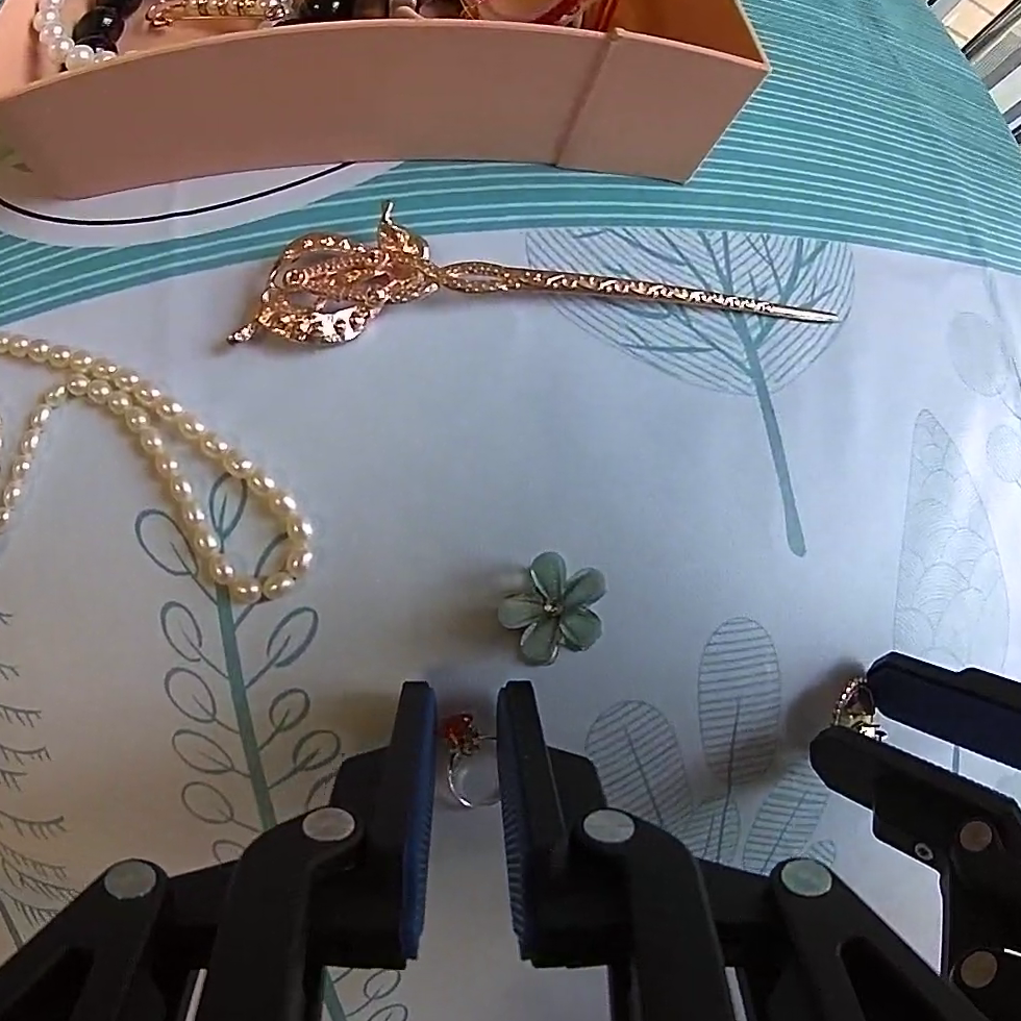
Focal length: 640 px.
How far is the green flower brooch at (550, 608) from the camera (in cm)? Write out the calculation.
Real span ≈ 1.9 cm
Opposite edges: (521, 588), (595, 641)
Apparent span = √((595 - 521)² + (641 - 588)²) = 91 px
Distance = focal length × real span / apparent span = 640 × 1.9 / 91 = 13.4 cm
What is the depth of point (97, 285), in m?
0.129
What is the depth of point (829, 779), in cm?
12.3
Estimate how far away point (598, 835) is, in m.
0.074
